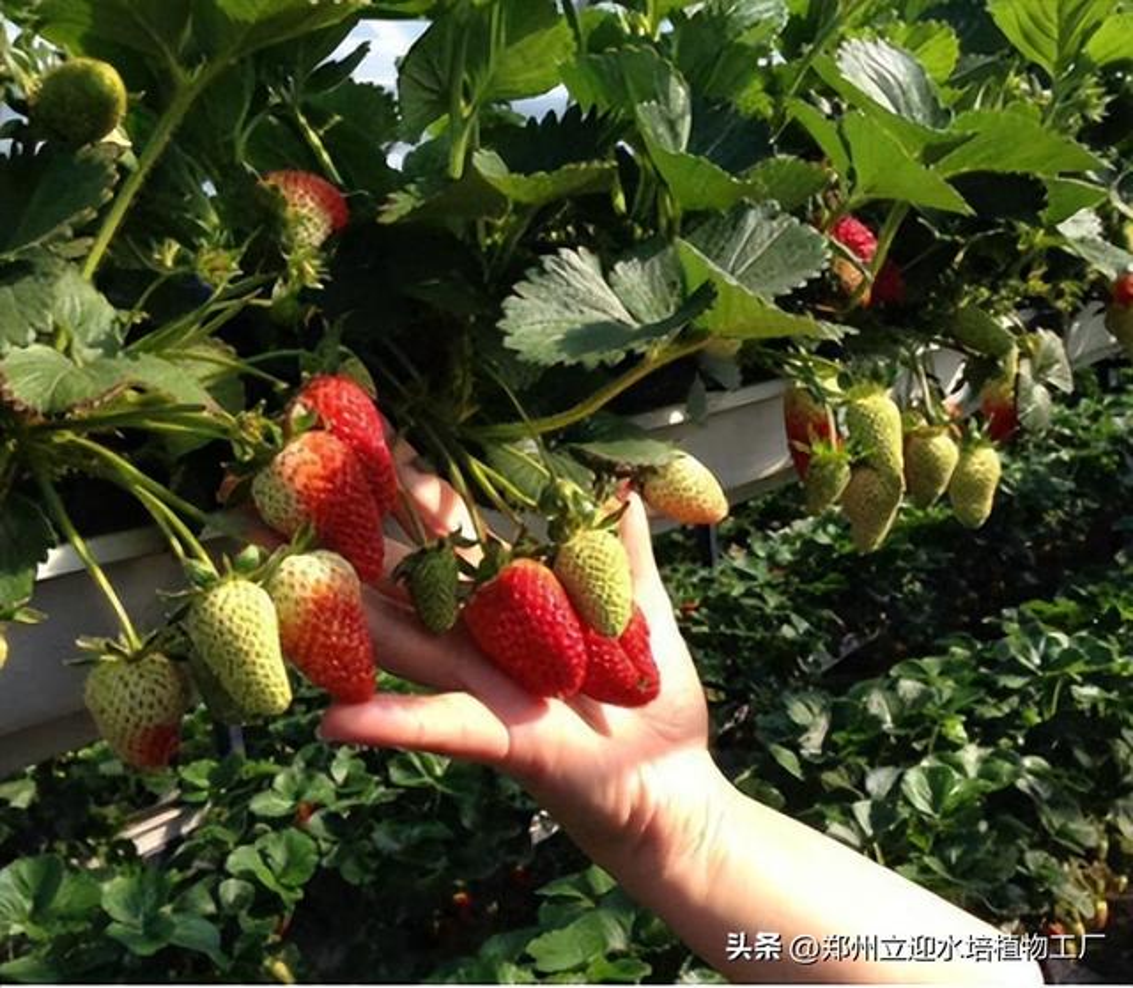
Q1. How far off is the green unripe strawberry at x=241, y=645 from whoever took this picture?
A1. Approx. 0.648 metres.

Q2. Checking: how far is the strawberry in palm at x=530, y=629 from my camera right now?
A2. Approx. 0.716 metres.

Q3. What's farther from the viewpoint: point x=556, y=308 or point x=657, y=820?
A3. Point x=657, y=820.

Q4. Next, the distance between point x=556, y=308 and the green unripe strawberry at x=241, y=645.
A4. Approx. 0.157 metres.

